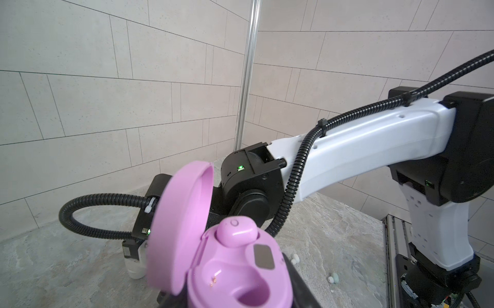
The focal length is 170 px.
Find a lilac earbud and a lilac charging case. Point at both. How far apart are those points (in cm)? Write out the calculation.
Lilac earbud: at (237, 232), depth: about 8.5 cm
Lilac charging case: at (229, 261), depth: about 7.4 cm
Gap in the image plane: about 0.8 cm
Depth gap = 8.5 - 7.4 = 1.1 cm
Total distance = sqrt(gap in the image plane^2 + depth gap^2) = sqrt(0.8^2 + 1.1^2) = 1.4 cm
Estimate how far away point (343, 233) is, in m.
0.539
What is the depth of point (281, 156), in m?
0.185
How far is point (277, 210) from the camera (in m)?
0.182
